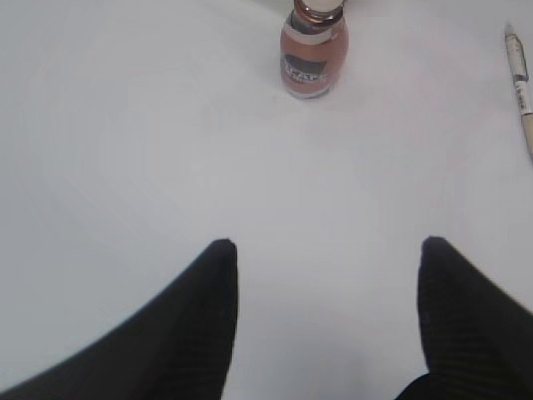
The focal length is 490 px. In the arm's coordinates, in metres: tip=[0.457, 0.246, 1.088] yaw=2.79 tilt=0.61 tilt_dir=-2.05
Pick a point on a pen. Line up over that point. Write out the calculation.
Pen: pixel (514, 46)
Where the gripper would land: (291, 266)
Gap right in the picture ≈ 0.221 m
Gap up in the picture ≈ 0.217 m
Picture right, in the arm's axes = (cos(yaw), sin(yaw)) = (cos(2.79), sin(2.79)) = (-0.939, 0.344)
Picture up, in the arm's axes = (-sin(yaw), cos(yaw)) = (-0.344, -0.939)
Move = gap right · picture right + gap up · picture up = 0.221 · (-0.939, 0.344) + 0.217 · (-0.344, -0.939) = (-0.282, -0.128) m
Target = tip + move = (0.457, 0.246) + (-0.282, -0.128) = (0.175, 0.118) m
Distance to move = √((-0.282)² + (-0.128)²) = 0.310 m
Lined up already (within 0.02 m)? 0.310 ≥ 0.02, so no
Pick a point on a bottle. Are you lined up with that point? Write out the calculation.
Bottle: pixel (315, 30)
Where the gripper would land: (291, 266)
Gap right in the picture ≈ 0.011 m
Gap up in the picture ≈ 0.166 m
Picture right, in the arm's axes = (cos(yaw), sin(yaw)) = (cos(2.79), sin(2.79)) = (-0.939, 0.344)
Picture up, in the arm's axes = (-sin(yaw), cos(yaw)) = (-0.344, -0.939)
Move = gap right · picture right + gap up · picture up = 0.011 · (-0.939, 0.344) + 0.166 · (-0.344, -0.939) = (-0.067, -0.152) m
Target = tip + move = (0.457, 0.246) + (-0.067, -0.152) = (0.390, 0.094) m
Distance to move = √((-0.067)² + (-0.152)²) = 0.166 m
Lined up (within 0.02 m)? 0.166 ≥ 0.02, so no
